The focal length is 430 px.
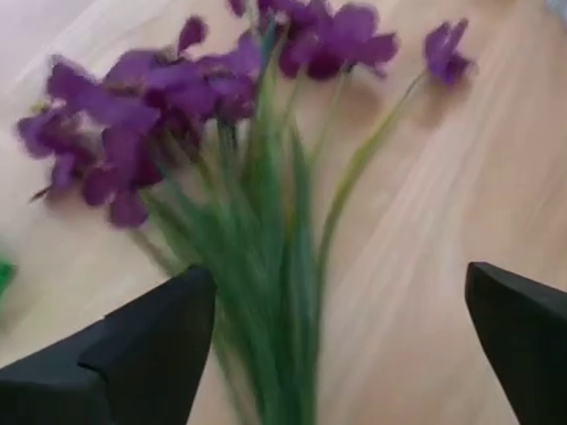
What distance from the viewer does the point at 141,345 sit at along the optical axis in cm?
7.0

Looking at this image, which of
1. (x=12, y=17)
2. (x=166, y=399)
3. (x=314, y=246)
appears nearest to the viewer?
(x=166, y=399)

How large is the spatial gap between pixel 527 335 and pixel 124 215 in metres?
0.138

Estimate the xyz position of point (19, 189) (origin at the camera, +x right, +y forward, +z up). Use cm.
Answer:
(-11.3, 18.7, 1.0)

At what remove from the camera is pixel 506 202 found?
0.526ft

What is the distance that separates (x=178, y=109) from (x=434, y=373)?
124 mm

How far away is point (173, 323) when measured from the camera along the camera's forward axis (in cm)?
8.0

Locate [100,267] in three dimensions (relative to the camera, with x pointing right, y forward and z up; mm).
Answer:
(-71, 169, -21)

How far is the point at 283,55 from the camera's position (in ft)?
0.616

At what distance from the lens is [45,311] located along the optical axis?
16.4 centimetres

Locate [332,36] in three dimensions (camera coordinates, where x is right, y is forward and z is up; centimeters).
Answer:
(2.0, 17.0, 7.0)

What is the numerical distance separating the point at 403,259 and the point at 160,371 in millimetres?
104

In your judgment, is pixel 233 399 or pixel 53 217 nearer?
pixel 233 399

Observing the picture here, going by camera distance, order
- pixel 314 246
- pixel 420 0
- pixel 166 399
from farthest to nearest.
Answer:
1. pixel 420 0
2. pixel 314 246
3. pixel 166 399

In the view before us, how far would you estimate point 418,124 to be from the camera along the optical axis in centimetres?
17.8

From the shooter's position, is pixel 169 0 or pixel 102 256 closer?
pixel 102 256

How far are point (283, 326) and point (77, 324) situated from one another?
3.03 inches

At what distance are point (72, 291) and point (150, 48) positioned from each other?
0.121 metres

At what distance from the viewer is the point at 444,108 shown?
18.0 cm

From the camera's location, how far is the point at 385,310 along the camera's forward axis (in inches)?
5.91

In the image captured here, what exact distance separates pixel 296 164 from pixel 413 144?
4.9 centimetres

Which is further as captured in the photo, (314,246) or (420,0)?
(420,0)

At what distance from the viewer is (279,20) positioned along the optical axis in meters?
0.183
